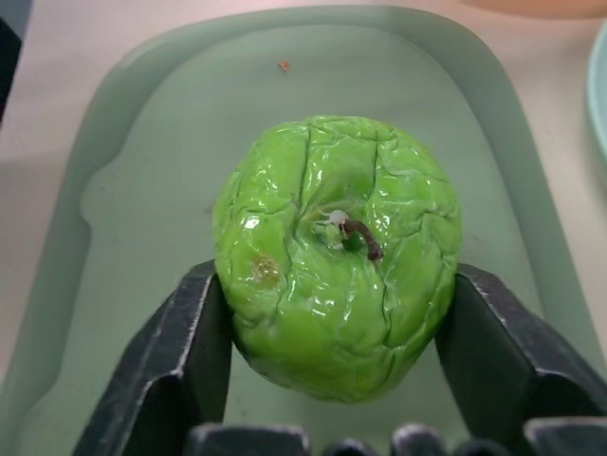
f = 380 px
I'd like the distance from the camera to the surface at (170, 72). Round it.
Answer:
19 cm
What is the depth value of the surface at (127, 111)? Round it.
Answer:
18 cm
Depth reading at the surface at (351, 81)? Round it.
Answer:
17 cm
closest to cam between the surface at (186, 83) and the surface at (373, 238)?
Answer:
The surface at (373, 238)
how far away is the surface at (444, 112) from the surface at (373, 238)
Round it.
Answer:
11 cm
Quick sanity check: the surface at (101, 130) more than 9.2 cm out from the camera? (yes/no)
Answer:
Yes
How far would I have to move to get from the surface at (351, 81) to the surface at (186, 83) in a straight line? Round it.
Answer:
8 cm
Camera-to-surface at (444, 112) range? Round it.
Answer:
16 cm
